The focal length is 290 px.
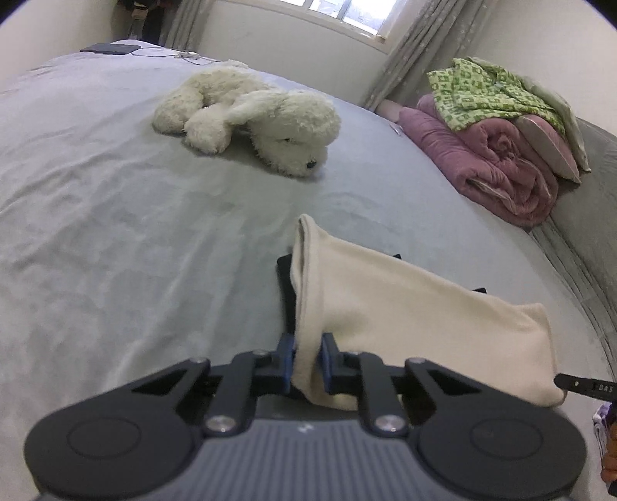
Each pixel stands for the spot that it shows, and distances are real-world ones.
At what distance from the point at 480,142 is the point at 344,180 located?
2.025 feet

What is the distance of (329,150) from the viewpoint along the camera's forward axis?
531mm

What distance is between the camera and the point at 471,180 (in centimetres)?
77.5

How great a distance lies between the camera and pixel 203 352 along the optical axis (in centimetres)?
16.7

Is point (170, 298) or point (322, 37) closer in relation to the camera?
point (170, 298)

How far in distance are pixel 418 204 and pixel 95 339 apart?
0.55m

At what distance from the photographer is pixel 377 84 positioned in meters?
1.82

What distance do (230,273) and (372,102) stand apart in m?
2.19

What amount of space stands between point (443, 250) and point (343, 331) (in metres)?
0.31

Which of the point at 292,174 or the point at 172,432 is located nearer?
the point at 172,432

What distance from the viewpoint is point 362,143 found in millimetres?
677

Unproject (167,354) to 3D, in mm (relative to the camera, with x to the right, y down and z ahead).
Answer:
(-84, 51, 156)

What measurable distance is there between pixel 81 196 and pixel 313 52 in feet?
7.51

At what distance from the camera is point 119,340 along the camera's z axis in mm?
147

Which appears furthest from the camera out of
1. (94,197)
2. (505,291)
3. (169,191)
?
(505,291)

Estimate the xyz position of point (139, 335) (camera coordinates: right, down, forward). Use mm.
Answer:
(-104, 40, 155)

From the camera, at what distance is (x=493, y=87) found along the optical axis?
74.0 centimetres

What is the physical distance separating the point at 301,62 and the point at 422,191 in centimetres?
194.3

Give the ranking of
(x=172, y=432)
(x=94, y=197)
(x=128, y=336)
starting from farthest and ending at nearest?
(x=94, y=197), (x=128, y=336), (x=172, y=432)

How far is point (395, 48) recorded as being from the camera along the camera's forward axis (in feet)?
5.31

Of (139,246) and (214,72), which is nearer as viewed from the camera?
(139,246)

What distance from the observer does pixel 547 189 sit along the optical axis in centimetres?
76.4

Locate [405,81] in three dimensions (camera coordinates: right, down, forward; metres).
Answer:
(0.776, -1.470, 1.791)
